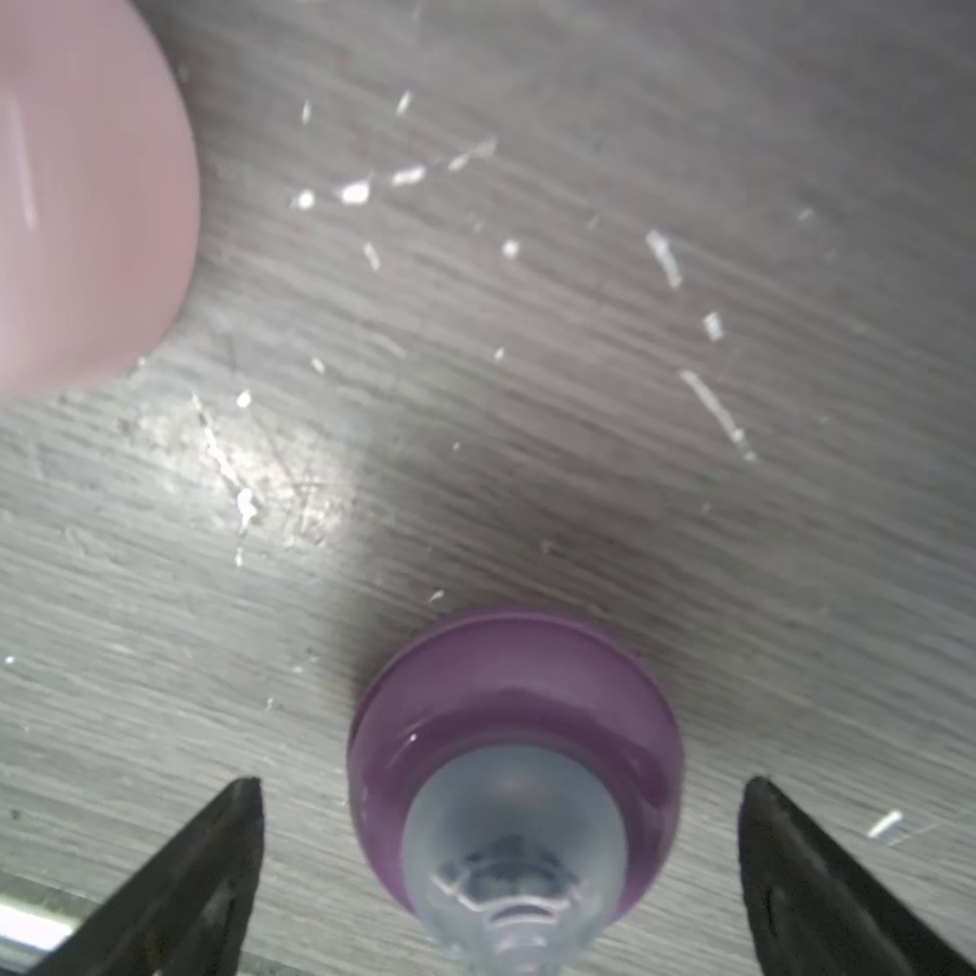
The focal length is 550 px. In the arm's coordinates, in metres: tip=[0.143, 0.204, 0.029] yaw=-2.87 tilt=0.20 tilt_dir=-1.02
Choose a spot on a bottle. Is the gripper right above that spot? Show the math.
Bottle: pixel (513, 743)
Going straight down, the gripper lands at: (512, 804)
Gap right in the picture ≈ 0.001 m
Gap up in the picture ≈ 0.013 m
Picture right, in the arm's axes = (cos(yaw), sin(yaw)) = (cos(-2.87), sin(-2.87)) = (-0.963, -0.268)
Picture up, in the arm's axes = (-sin(yaw), cos(yaw)) = (0.268, -0.963)
Move = gap right * picture right + gap up * picture up = 0.001 * (-0.963, -0.268) + 0.013 * (0.268, -0.963) = (0.003, -0.013) m
Goal = tip + move = (0.143, 0.204) + (0.003, -0.013) = (0.146, 0.191) m
Length of the move = sqrt(0.003^2 + (-0.013)^2) = 0.013 m
Lined up (within 0.02 m)? 0.013 < 0.02, so yes
